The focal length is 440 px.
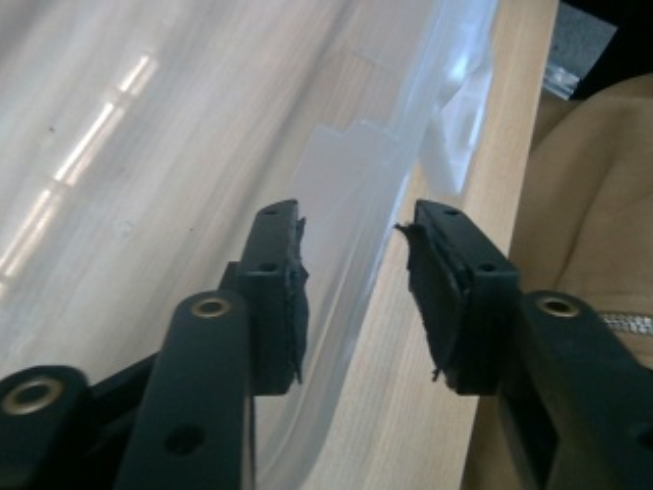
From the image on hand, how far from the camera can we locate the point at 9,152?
0.17 m

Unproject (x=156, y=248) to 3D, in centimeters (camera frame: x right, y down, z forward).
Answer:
(-6.9, 0.1, 17.8)

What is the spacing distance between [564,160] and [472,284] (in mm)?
235

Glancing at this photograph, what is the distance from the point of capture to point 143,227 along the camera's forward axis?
0.587 feet

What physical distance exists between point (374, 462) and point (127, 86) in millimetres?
193

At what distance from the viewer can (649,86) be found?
0.29 m

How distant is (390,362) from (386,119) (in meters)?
0.12

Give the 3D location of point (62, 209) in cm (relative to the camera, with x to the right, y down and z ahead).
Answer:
(-10.4, -1.4, 17.2)

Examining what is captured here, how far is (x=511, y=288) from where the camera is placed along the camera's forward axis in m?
0.08

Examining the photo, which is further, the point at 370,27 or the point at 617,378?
the point at 370,27

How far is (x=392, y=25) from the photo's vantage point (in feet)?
0.82

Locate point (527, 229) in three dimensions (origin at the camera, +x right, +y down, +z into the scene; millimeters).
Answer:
(116, -9, 255)

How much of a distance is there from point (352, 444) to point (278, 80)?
0.559 ft

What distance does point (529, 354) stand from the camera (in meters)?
0.07

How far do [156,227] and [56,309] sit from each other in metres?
0.05

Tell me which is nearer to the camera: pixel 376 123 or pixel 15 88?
pixel 15 88

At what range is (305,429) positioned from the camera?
0.17 m

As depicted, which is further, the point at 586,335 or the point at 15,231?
the point at 15,231

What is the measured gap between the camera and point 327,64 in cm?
23.0

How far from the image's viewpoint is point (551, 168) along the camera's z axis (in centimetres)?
27.0

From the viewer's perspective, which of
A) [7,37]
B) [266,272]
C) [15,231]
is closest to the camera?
[266,272]

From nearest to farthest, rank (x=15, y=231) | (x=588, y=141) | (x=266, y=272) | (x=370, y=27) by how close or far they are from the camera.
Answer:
(x=266, y=272), (x=15, y=231), (x=370, y=27), (x=588, y=141)

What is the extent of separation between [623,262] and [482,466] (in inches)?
4.28
